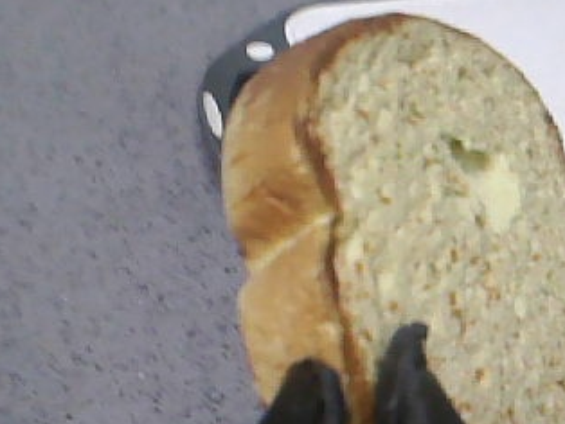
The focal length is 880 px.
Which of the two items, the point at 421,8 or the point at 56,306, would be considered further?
the point at 421,8

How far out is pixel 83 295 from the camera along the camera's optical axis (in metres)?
0.39

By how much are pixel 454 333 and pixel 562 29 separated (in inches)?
17.44

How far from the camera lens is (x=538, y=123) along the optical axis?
6.26 inches

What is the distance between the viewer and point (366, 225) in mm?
120

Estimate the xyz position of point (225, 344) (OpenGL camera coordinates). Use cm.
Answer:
(-2.3, -5.5, -37.2)

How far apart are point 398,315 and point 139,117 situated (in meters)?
0.38

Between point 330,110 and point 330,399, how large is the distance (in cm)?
4.1

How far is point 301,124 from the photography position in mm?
119

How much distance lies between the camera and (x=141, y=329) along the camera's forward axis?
1.245 ft

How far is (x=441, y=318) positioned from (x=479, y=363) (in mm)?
11

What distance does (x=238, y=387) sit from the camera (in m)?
0.36

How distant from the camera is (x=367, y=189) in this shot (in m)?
0.12

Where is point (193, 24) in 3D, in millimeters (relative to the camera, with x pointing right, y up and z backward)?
(-53, 114, -547)

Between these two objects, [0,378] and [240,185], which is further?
[0,378]

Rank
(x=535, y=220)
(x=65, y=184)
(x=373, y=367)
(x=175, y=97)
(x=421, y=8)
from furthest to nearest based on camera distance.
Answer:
(x=421, y=8) > (x=175, y=97) > (x=65, y=184) > (x=535, y=220) > (x=373, y=367)

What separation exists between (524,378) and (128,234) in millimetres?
302

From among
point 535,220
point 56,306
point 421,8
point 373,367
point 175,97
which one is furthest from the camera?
point 421,8

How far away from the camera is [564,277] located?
15.2cm

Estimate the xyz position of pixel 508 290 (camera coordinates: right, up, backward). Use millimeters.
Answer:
(37, -13, -140)

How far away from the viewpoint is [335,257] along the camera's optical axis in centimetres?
11.5

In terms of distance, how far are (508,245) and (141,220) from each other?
30.1 centimetres

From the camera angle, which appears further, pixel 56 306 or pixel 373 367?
pixel 56 306
